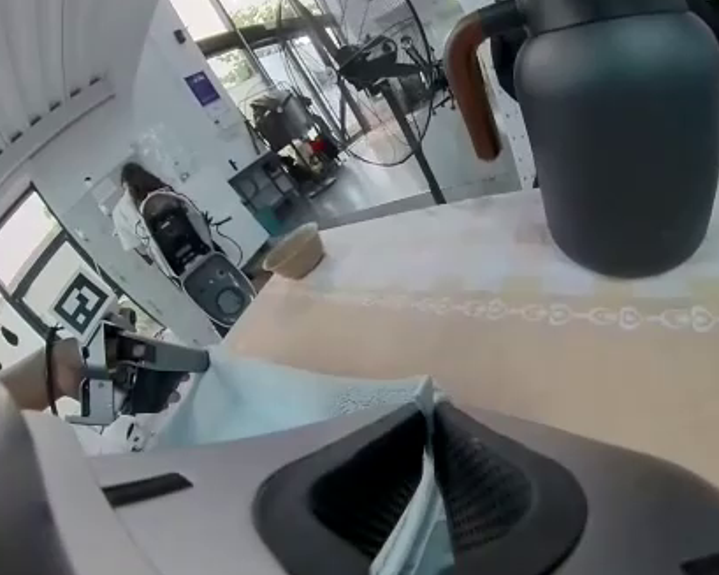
Q1. Depth order question: does the point at x=405, y=273 come after the point at x=644, y=385 going away from the camera?
A1. yes

Q2. how far away is the point at x=192, y=255 from the camera in this shot
A2. 61.2 inches

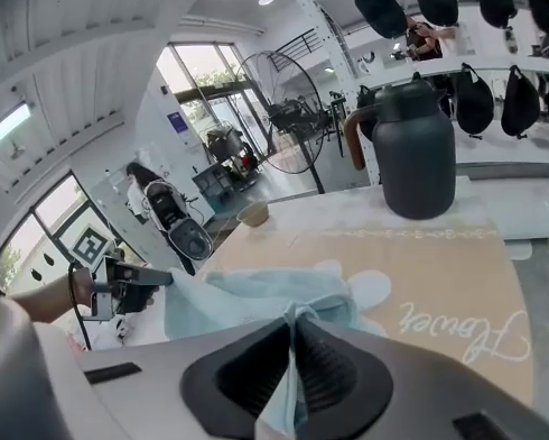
Q3. Depth order question: does the point at x=179, y=125 come after the point at x=231, y=228 going away from the camera?
A3. yes

Q4. how far away is the point at x=184, y=248 from the camera in this shot
A4. 64.0 inches

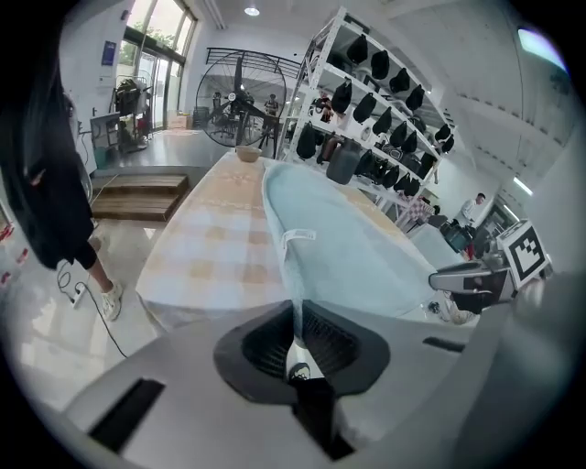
Q5. how far away is the point at x=192, y=297 from the camera in this shot
A5. 5.3 inches

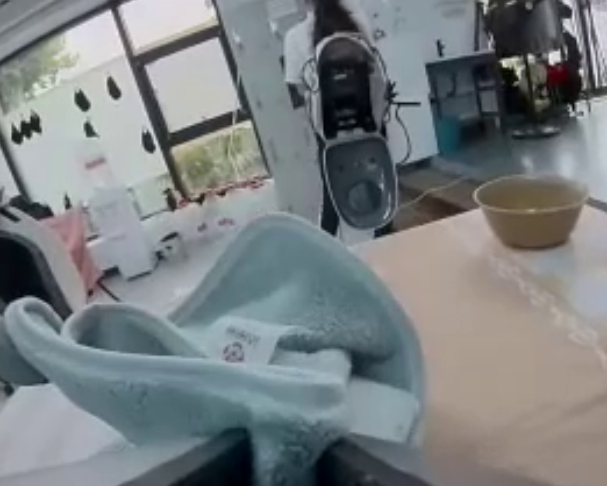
Q6. how far away is the point at x=22, y=40 from the camera in this shot
A6. 103.0 inches

